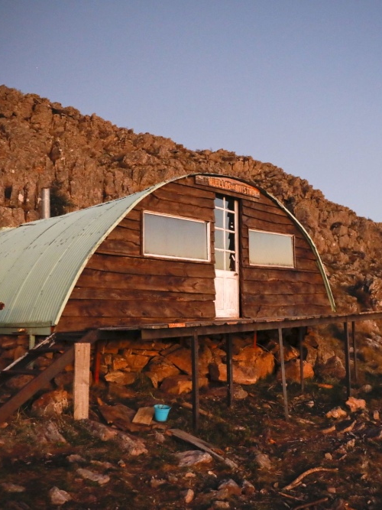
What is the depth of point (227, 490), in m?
6.740
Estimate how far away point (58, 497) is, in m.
5.562
